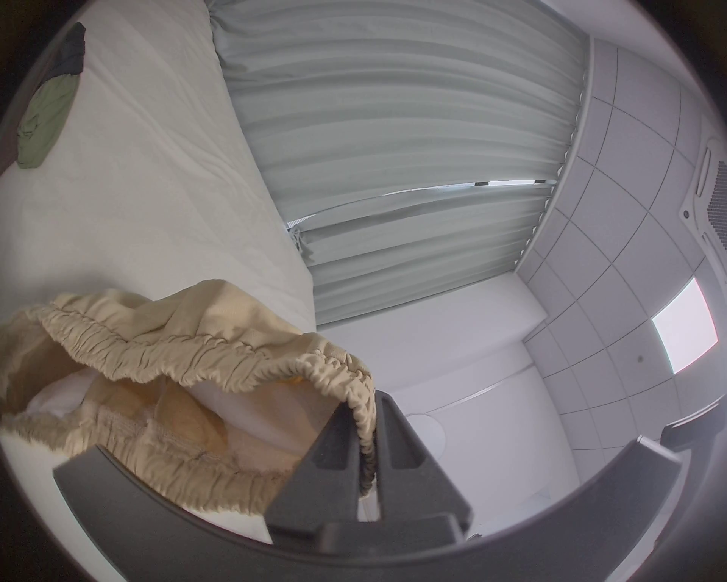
[request] Give me the range from the camera to pixel (297, 199). Use centimetres.
[reply] About 112 cm.
[request] Any idea how far pixel (501, 377) is from pixel (297, 199) (centimetres)?
[reply] It's about 312 cm.
[request] How far is pixel (459, 439) away from pixel (457, 176) (centimetres)?
[reply] Approximately 281 cm.
[request] Tell me how much more distant pixel (535, 270) is than pixel (457, 176). Use centimetres.
[reply] Close to 84 cm.
